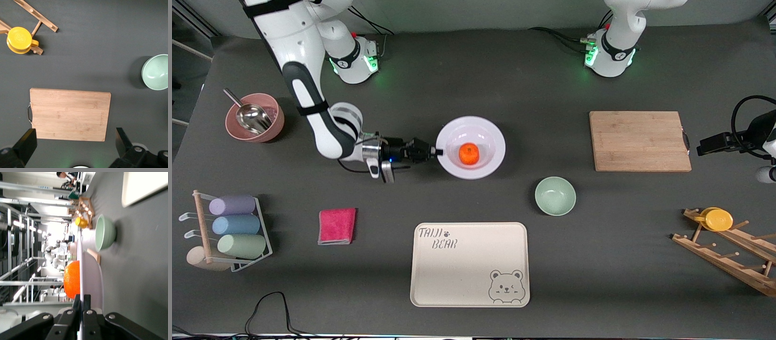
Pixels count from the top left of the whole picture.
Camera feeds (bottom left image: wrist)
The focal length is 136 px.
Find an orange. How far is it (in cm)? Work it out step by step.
Location: (72, 279)
Edge pixels: (71, 262), (71, 298)
Apparent size = 298 - 262 = 36 px
Actual size ≈ 6.1 cm
Distance from the camera = focal length × actual size / apparent size = 136 × 6.1 / 36 = 23.0 cm
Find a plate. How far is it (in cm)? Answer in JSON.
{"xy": [93, 276], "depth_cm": 18.1}
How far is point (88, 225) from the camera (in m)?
0.964
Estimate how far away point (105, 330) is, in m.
0.108
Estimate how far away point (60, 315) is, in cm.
12.1
